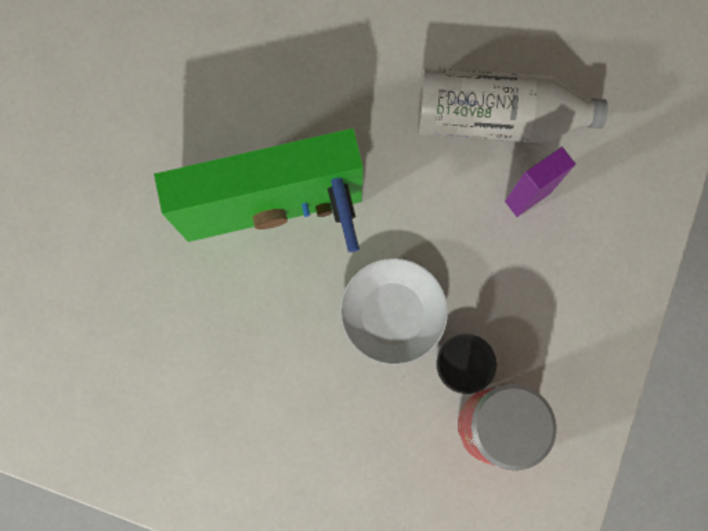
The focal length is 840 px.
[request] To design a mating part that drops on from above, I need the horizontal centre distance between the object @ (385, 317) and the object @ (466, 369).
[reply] 8.7 cm
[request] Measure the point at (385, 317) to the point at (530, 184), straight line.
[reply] 19.6 cm
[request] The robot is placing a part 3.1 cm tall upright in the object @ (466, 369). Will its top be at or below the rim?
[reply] no
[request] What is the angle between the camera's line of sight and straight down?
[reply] 10 deg
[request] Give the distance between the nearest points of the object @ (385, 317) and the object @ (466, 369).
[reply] 0.6 cm
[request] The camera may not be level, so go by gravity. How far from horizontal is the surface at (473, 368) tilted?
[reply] 0 deg
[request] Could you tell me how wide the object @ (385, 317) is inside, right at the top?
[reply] 10.3 cm
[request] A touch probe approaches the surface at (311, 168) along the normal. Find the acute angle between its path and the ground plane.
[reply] 90 deg
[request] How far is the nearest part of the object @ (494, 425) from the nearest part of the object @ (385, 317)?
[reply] 6.0 cm
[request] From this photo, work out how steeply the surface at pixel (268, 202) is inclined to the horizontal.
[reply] 90 deg
